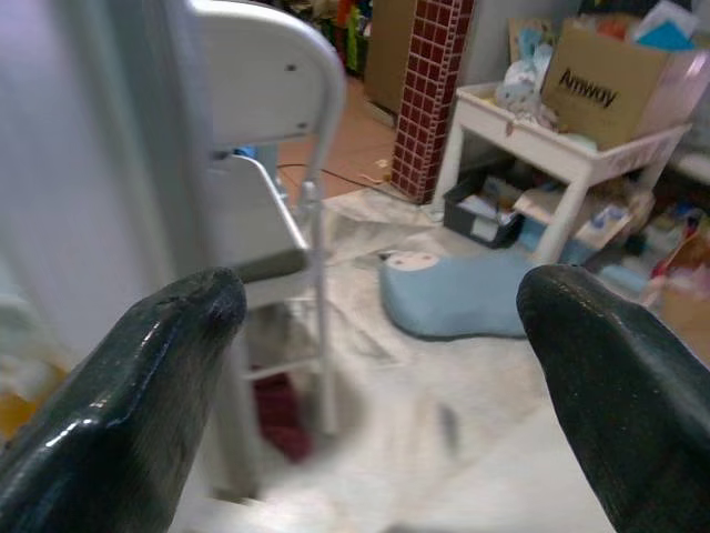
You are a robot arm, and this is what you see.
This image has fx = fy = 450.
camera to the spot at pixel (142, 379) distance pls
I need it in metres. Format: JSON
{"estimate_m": 0.06}
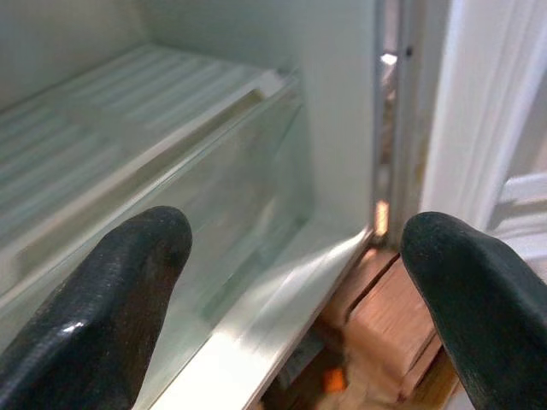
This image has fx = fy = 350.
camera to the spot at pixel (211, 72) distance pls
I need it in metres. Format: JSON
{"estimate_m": 0.34}
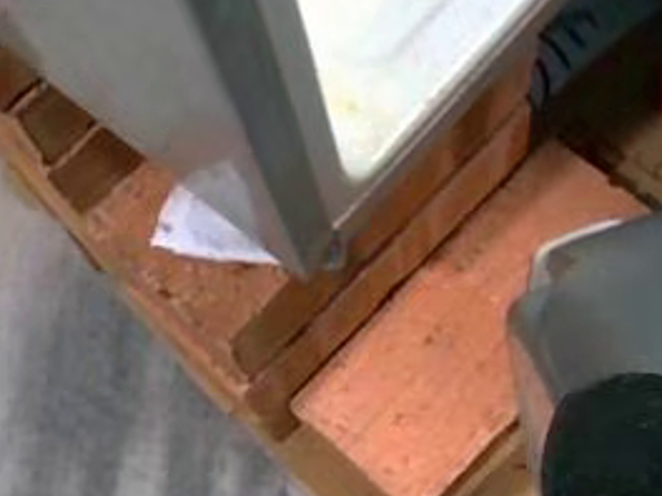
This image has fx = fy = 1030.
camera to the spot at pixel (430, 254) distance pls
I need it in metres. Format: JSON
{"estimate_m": 0.58}
